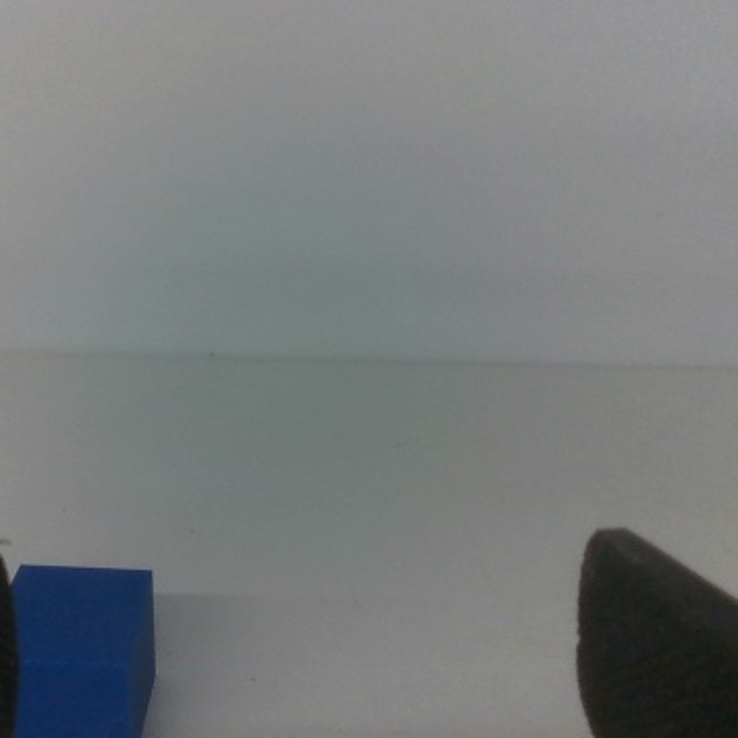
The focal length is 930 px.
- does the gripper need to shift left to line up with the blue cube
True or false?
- True.
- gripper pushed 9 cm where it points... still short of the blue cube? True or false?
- True.
